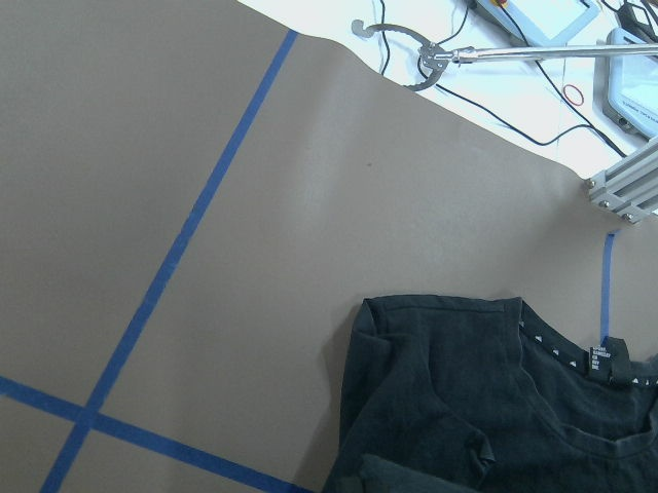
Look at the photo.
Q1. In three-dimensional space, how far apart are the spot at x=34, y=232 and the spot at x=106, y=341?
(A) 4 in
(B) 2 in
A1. (A)

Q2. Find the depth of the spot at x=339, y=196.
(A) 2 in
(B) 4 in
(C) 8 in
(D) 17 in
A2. (D)

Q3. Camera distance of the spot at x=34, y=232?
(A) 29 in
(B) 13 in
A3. (B)

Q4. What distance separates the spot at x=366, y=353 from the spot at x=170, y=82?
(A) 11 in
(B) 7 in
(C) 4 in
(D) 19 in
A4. (A)

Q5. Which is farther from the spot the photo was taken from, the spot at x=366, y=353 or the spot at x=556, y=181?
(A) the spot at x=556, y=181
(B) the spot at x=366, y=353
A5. (A)

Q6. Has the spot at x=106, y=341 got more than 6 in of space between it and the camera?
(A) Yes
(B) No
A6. (A)

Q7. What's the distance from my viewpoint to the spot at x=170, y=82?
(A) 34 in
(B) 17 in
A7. (B)

